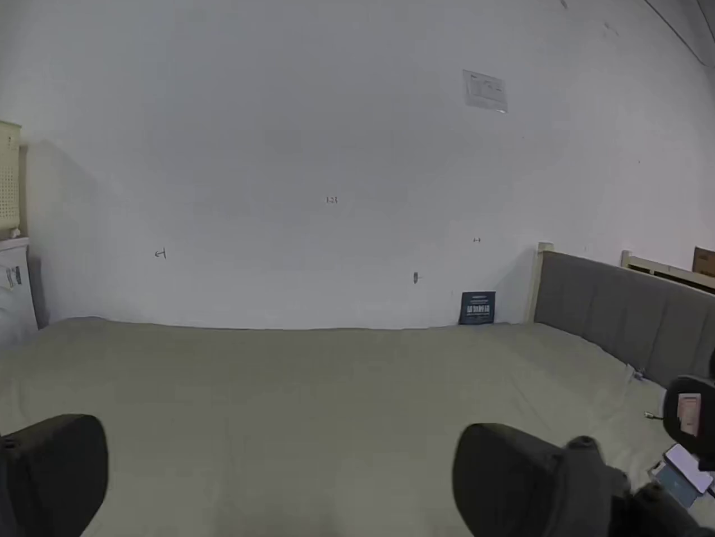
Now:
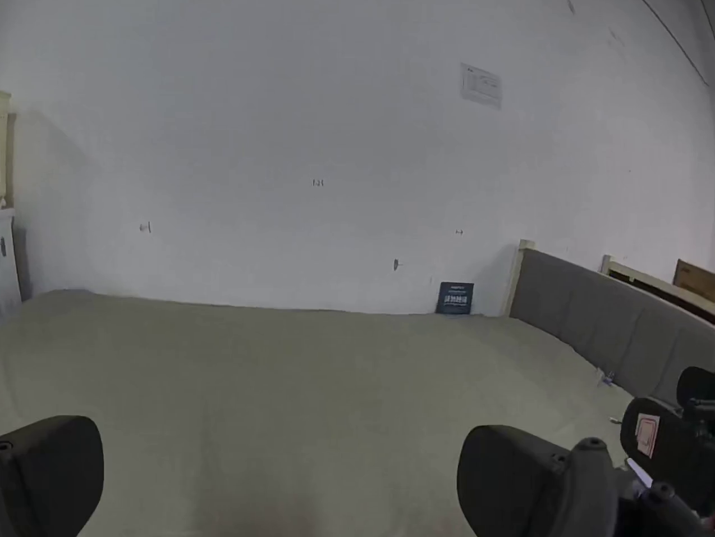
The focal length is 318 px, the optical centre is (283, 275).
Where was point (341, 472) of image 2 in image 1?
[370, 491]
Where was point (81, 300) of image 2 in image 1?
[97, 327]
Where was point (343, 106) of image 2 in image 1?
[350, 121]
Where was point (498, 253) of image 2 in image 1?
[518, 258]
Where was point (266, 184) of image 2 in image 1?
[278, 204]
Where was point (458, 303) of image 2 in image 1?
[481, 312]
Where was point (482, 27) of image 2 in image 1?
[479, 32]
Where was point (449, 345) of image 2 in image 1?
[474, 355]
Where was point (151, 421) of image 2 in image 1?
[168, 445]
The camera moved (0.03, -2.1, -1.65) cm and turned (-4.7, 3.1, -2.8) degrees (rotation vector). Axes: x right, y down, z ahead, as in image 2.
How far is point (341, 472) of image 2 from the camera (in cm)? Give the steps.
In image 1: (370, 491)
Lens distortion: too large to triangulate
Depth: about 45.4 cm
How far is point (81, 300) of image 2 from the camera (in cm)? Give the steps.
In image 1: (97, 327)
Lens distortion: too large to triangulate
Depth: about 104.4 cm
